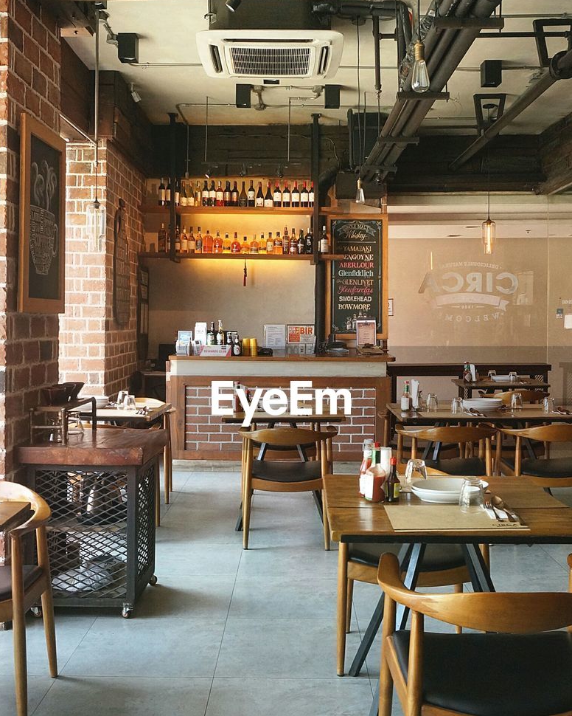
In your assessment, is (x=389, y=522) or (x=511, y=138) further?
(x=511, y=138)

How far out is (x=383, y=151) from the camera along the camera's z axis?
7.14 meters

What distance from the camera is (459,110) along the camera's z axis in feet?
27.5

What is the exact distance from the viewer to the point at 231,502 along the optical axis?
20.0ft

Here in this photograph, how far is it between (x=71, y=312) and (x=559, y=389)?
226 inches

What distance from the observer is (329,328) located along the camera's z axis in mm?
9228

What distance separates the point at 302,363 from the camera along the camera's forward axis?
7525 mm

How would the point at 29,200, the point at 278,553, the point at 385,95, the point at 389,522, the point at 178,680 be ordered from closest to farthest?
1. the point at 389,522
2. the point at 178,680
3. the point at 29,200
4. the point at 278,553
5. the point at 385,95

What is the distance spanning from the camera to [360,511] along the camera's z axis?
8.71 ft

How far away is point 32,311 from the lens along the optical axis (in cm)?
385

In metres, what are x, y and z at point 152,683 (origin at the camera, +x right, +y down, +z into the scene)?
(-0.49, 1.19, 2.96)

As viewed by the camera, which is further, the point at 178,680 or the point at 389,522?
the point at 178,680

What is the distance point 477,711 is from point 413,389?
13.4 feet

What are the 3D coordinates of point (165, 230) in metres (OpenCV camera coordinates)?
(-1.29, -1.36, 8.87)

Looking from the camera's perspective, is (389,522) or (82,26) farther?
(82,26)

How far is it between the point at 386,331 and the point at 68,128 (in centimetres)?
409

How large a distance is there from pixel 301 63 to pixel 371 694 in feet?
13.5

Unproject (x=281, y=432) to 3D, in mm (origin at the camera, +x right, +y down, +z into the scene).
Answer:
(-27, 428, 4708)

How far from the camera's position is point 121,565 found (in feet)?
13.1

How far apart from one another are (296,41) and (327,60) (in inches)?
12.7

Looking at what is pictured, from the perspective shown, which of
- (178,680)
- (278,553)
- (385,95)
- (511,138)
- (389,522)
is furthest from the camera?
(511,138)

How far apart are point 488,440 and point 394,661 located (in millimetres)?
3170

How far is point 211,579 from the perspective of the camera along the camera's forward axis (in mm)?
4236
